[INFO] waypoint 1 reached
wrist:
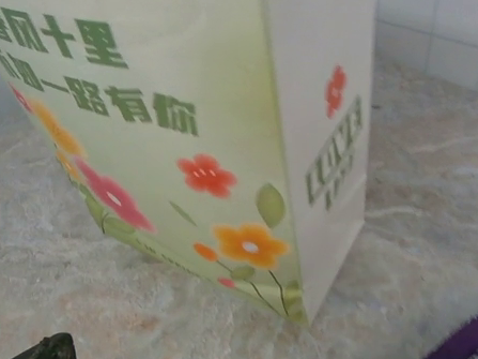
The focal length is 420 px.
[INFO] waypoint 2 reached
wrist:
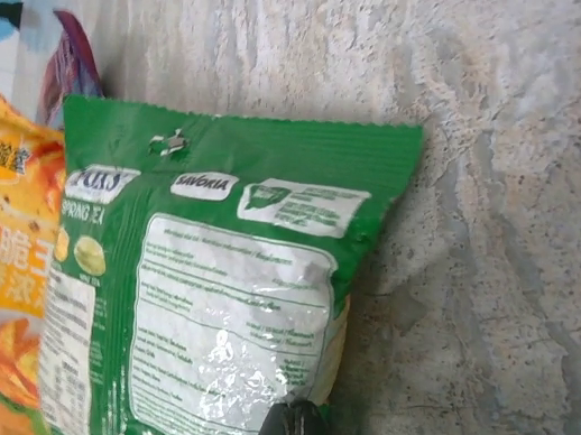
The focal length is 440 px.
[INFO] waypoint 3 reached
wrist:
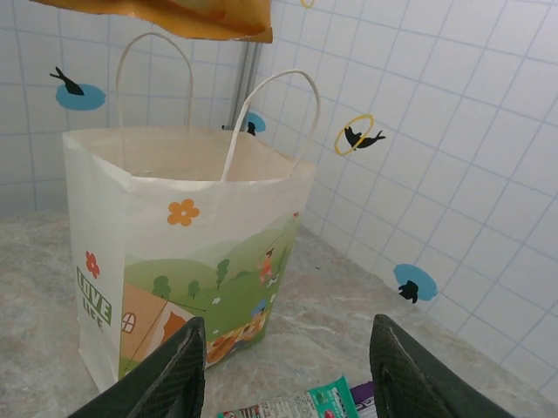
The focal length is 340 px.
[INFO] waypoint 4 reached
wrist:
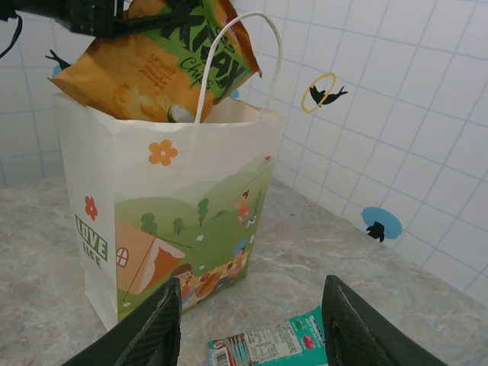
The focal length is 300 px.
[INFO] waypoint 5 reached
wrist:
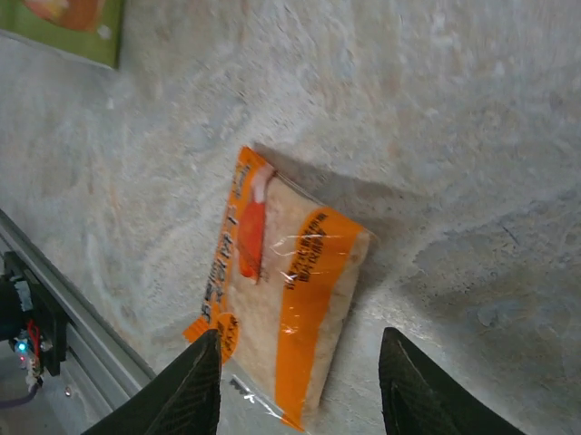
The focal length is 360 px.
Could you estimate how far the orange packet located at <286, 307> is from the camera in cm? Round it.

It's 12 centimeters away.

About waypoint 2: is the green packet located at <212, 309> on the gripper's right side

No

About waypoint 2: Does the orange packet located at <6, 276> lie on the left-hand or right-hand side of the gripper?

Left, as far as I can tell.

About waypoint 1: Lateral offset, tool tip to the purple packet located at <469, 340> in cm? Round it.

My estimate is 12 centimeters to the right.

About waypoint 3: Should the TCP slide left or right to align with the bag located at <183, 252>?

I'm going with left.

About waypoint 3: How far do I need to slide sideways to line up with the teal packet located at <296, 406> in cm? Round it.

Close to 1 centimeter to the right.

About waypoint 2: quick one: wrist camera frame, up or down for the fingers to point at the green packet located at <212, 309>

Looks like up.

